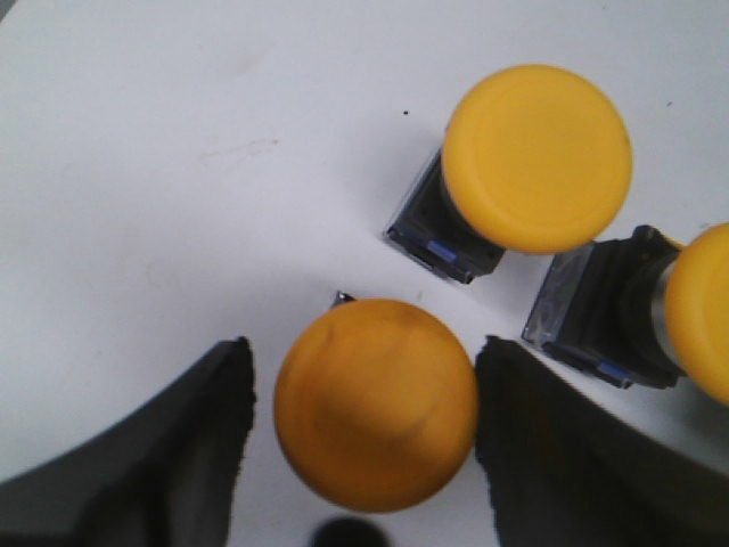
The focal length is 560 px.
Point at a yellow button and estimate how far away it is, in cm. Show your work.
Position in the image: (538, 158)
Endpoints: (445, 136), (629, 182)
Span in the image = √((629 - 445)² + (182 - 136)²) = 190 px
Real span ≈ 3.8 cm
Depth = focal length · real span / span in the image = 560 · 3.8 / 190 = 11.2 cm
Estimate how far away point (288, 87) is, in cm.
18.3
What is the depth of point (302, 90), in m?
0.18
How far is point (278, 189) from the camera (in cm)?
17.8
